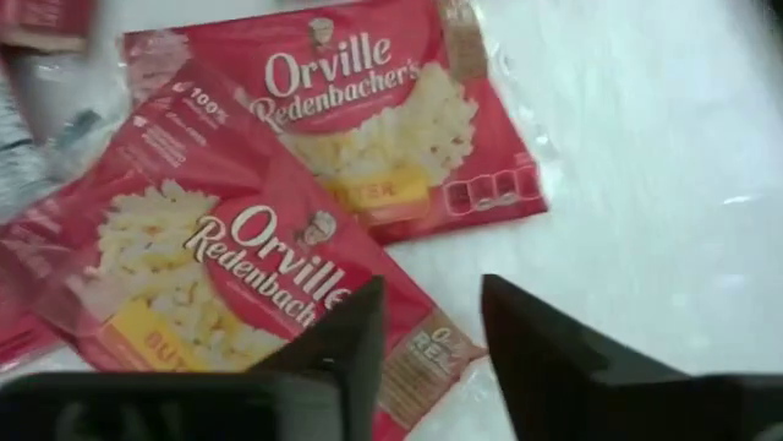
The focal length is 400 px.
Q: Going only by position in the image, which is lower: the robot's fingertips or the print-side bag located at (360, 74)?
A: The robot's fingertips.
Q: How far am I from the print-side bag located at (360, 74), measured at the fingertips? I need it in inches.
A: 3.7 in.
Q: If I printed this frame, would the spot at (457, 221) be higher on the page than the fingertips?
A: Yes.
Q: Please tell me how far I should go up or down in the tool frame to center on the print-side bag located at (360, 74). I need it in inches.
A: Up 2.2 in.
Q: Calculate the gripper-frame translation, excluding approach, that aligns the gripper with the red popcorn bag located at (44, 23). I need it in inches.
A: Left 6.2 in, up 3.0 in.
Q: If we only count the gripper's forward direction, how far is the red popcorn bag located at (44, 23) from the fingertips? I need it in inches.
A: 3.5 in.
